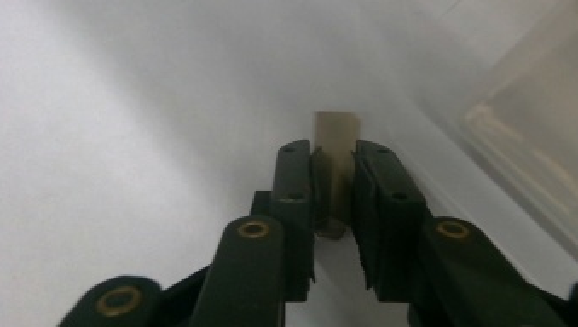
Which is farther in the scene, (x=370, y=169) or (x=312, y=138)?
(x=312, y=138)

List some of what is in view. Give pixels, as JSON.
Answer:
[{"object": "clear plastic drawer", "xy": [572, 155]}]

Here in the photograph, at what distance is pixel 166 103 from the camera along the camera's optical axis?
0.396 feet

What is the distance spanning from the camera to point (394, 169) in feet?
0.272

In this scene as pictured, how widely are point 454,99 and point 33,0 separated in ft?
0.481

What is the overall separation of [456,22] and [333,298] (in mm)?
100

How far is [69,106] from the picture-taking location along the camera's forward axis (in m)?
0.121

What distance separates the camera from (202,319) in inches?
2.00

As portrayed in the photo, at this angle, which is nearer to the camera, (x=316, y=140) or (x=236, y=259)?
(x=236, y=259)

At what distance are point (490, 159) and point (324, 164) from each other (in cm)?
5.8

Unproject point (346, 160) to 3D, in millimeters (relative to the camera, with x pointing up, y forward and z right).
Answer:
(1, 94, 15)

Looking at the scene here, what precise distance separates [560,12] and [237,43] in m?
0.112

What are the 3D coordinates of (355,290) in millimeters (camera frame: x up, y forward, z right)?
(-37, 106, 19)

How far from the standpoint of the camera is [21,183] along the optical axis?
116mm

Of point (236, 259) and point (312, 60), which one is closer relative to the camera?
point (236, 259)

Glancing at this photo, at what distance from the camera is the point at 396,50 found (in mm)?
123

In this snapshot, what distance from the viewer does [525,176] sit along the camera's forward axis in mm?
112

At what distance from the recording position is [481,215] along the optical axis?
11.0 cm
